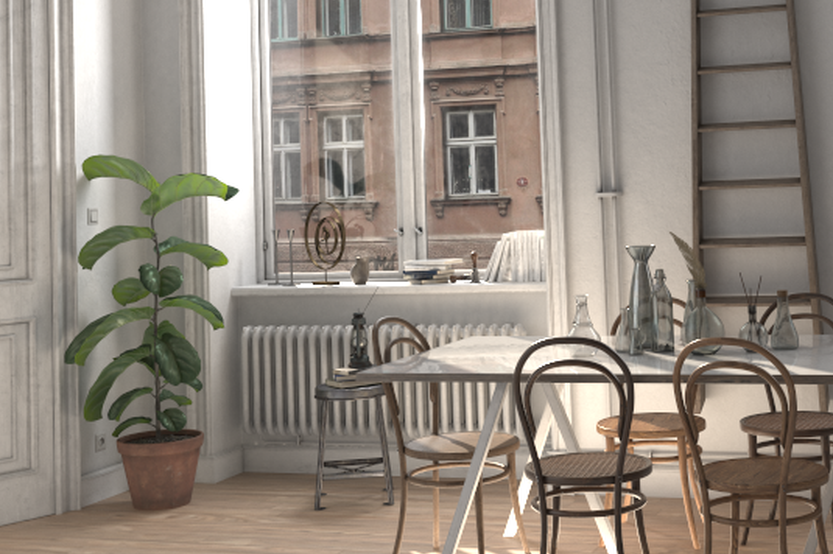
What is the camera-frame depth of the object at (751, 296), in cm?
499.7
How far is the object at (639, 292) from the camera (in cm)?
524.8
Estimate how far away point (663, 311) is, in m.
5.066
